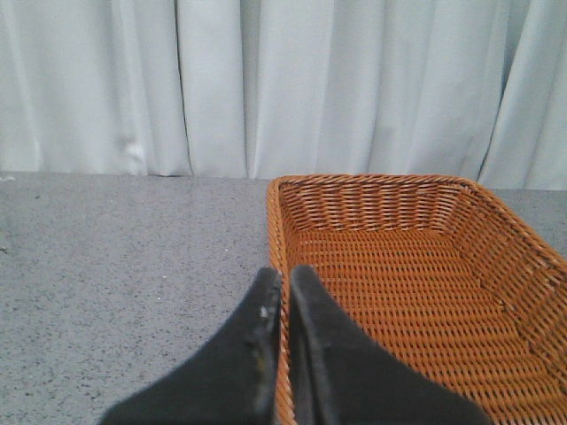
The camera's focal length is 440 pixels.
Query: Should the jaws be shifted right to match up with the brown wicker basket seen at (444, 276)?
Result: Yep.
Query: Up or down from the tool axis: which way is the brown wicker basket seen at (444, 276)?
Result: down
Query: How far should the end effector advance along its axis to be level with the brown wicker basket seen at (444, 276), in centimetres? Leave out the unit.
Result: 27.1
